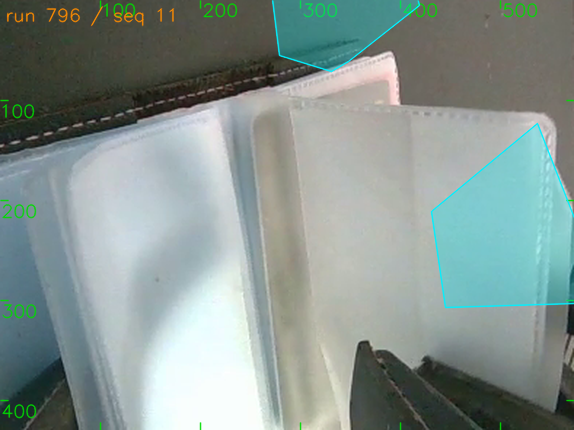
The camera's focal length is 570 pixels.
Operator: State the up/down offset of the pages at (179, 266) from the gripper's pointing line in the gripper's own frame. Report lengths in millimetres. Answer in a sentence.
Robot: From the hand camera's perspective, the pages at (179, 266) are offset from the gripper centerline by 11 millimeters up.
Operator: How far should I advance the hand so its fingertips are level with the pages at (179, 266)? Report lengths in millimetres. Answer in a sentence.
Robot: Counting only the direction the gripper points, the pages at (179, 266) are ahead of the jaw tips by 17 millimeters.
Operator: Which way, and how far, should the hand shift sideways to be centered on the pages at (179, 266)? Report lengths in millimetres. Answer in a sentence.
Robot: Relative to the jaws, the side-to-side position of the pages at (179, 266) is 9 millimeters left.
